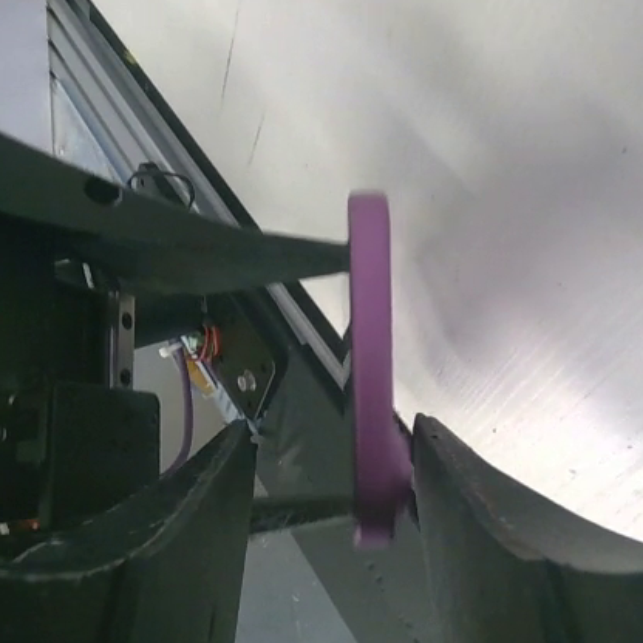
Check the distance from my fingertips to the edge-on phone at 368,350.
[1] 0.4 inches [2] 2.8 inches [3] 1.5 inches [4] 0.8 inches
3
